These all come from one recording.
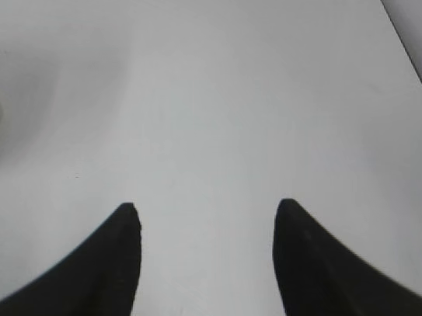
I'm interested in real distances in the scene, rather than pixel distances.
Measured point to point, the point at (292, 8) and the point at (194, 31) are fifteen centimetres apart.
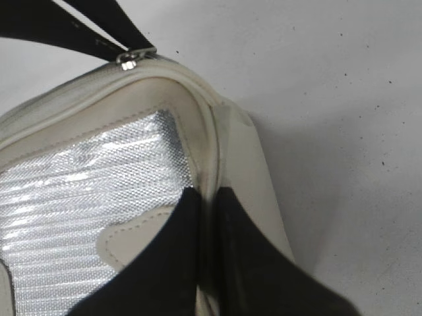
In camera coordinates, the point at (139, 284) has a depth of six centimetres.
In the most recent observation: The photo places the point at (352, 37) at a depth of twenty-three centimetres.
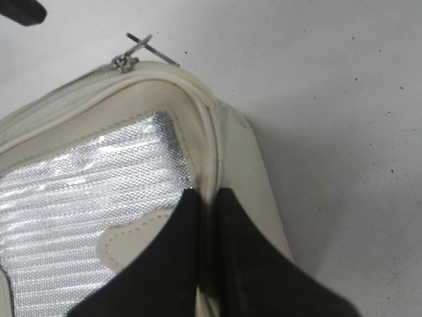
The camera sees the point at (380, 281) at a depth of twenty-two centimetres.
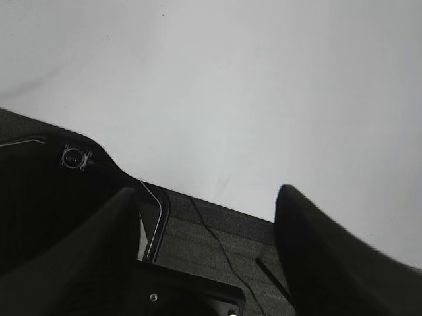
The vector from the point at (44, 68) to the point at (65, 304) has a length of twenty-eight centimetres.
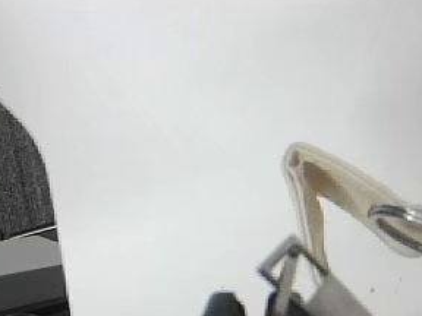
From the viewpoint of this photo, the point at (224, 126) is twenty-five centimetres away.
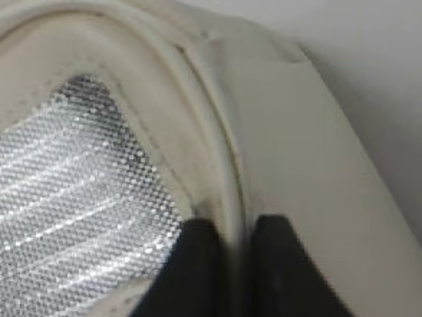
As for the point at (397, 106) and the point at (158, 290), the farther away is the point at (397, 106).
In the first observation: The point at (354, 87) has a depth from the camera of forty-five centimetres.
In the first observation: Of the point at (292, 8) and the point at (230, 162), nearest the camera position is the point at (230, 162).
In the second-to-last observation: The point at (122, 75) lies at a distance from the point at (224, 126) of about five centimetres.
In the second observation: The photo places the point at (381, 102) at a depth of twenty-three centimetres.
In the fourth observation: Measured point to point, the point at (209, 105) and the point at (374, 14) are eighteen centimetres apart.
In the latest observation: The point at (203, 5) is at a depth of twenty-six centimetres.
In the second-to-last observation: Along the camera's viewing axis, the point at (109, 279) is twenty-five centimetres out.
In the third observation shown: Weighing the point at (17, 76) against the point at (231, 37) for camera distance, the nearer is the point at (231, 37).
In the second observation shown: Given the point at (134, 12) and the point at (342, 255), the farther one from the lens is the point at (134, 12).
